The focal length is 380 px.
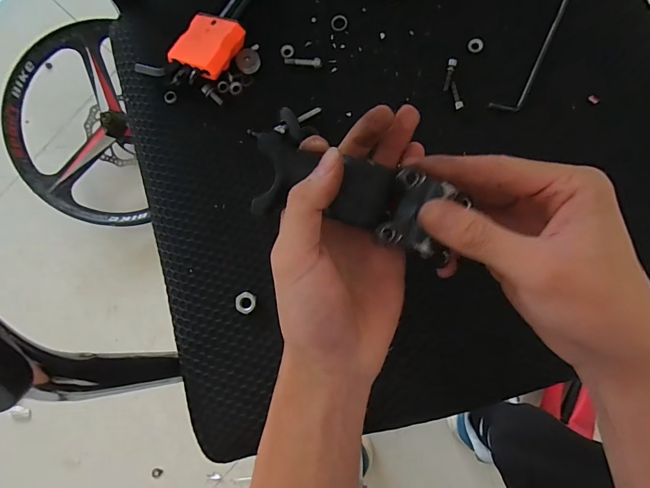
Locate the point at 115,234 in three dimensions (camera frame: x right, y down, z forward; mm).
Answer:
(-433, -18, 771)

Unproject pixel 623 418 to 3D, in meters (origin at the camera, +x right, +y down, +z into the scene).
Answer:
(0.147, 0.086, 0.186)

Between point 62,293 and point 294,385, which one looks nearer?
point 294,385

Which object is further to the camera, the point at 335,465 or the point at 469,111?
the point at 469,111

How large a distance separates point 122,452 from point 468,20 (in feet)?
3.091

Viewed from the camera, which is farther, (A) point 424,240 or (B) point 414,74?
(B) point 414,74

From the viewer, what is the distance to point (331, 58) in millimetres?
338

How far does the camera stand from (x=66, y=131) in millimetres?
891

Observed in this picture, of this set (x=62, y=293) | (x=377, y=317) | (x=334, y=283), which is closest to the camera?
(x=334, y=283)

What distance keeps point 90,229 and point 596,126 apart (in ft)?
2.744

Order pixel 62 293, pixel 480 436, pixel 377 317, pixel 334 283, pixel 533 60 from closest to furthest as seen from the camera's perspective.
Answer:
pixel 334 283 < pixel 377 317 < pixel 533 60 < pixel 480 436 < pixel 62 293

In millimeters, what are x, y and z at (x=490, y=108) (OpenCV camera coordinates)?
(136, -111, 313)

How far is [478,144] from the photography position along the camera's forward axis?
311 mm

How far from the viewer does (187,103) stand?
340 mm

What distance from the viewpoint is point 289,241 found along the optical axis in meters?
0.183

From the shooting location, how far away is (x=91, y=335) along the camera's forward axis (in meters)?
0.825

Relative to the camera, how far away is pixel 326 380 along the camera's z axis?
195 mm

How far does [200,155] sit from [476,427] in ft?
1.945

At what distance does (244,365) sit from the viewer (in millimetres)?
302

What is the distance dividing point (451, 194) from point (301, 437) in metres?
0.147

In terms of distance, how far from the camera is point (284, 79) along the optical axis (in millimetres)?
336

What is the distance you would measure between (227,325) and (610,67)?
14.70 inches

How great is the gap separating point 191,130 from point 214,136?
23mm
